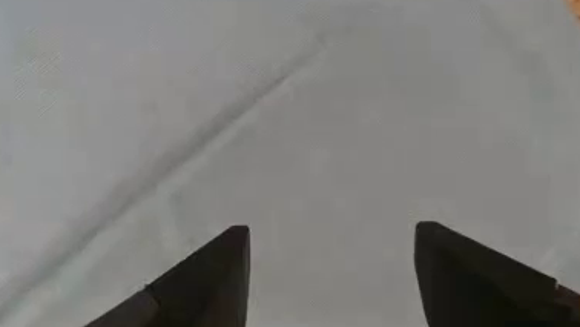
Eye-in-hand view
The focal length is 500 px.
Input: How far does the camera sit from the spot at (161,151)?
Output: approx. 14 centimetres
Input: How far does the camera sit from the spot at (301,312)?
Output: approx. 15 centimetres
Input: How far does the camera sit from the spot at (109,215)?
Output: approx. 14 centimetres
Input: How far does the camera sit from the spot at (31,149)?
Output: approx. 14 centimetres
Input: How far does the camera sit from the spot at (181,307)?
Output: approx. 7 centimetres
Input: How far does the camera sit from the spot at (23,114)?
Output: approx. 14 centimetres
